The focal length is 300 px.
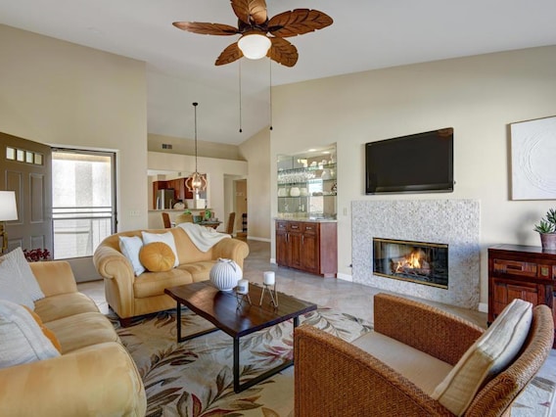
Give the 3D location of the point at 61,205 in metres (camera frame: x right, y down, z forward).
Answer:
(-3.38, -0.05, 4.67)

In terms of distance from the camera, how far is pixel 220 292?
265 centimetres

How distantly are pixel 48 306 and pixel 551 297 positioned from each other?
4.02 meters

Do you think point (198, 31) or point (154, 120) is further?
point (154, 120)

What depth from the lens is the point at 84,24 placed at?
12.6 feet

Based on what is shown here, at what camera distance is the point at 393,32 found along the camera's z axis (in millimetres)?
3153

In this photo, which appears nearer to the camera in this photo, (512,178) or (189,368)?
(189,368)

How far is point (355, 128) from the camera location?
4637 millimetres

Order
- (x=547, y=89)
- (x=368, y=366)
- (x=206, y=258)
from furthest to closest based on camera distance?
(x=206, y=258) > (x=547, y=89) > (x=368, y=366)

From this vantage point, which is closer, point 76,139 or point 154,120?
point 76,139

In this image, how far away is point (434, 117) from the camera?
3.76 metres

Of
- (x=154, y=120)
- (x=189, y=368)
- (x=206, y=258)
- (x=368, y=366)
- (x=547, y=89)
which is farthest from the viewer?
(x=154, y=120)

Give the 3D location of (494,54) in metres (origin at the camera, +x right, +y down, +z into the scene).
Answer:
(2.31, -1.64, 3.25)

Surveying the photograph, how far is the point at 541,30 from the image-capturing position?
268cm

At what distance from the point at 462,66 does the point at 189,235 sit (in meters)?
3.89

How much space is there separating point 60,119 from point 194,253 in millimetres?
2862

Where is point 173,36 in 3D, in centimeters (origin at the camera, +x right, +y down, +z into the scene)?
(-136, -224, 393)

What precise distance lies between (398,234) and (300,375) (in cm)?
319

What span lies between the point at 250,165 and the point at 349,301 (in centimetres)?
710

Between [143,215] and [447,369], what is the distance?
4.94 metres

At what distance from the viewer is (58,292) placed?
257cm

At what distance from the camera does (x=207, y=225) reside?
748 centimetres

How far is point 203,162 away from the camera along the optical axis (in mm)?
9329
